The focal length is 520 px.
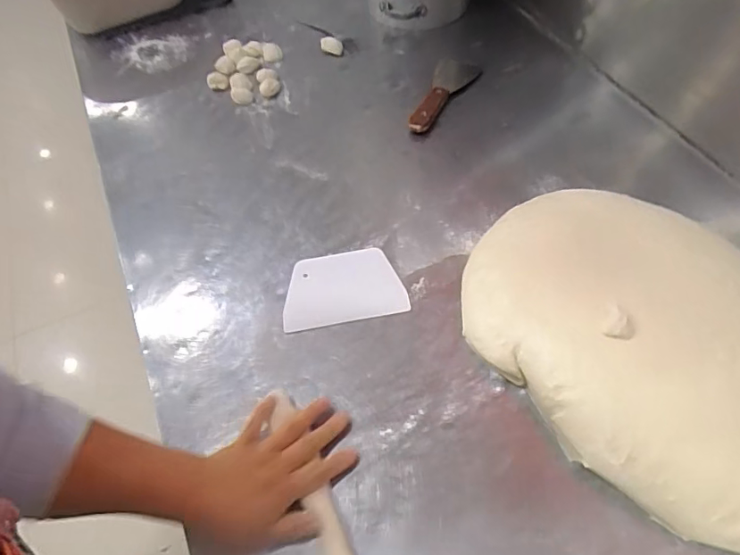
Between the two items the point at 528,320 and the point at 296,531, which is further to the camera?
the point at 528,320

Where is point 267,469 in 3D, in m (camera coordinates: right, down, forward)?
(-0.095, 0.178, 0.478)

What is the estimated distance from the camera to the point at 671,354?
0.499 meters

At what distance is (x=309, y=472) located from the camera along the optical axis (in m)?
0.501

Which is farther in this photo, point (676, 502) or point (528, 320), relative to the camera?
point (528, 320)

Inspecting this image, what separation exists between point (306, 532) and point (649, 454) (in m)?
0.319

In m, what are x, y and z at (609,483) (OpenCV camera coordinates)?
(0.223, 0.192, 0.482)

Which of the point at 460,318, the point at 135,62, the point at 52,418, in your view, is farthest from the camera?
the point at 135,62

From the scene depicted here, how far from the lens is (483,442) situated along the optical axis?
20.64 inches

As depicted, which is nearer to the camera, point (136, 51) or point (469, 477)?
point (469, 477)

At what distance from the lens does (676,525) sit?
450mm

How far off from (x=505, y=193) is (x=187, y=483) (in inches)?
20.15

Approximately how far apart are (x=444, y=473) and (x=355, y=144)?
1.606 ft

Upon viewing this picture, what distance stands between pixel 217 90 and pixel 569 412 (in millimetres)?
745

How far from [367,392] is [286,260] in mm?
208

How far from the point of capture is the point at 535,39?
35.11 inches

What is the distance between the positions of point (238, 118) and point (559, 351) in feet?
2.037

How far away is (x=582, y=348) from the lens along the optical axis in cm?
51.2

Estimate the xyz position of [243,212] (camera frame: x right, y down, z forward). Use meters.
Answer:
(-0.179, -0.092, 0.731)

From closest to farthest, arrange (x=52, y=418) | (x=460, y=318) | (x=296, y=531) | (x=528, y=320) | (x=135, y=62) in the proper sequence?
(x=52, y=418) < (x=296, y=531) < (x=528, y=320) < (x=460, y=318) < (x=135, y=62)

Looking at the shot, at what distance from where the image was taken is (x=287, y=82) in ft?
2.900

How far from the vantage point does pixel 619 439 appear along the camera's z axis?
18.61 inches

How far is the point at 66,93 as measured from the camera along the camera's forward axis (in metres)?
0.969
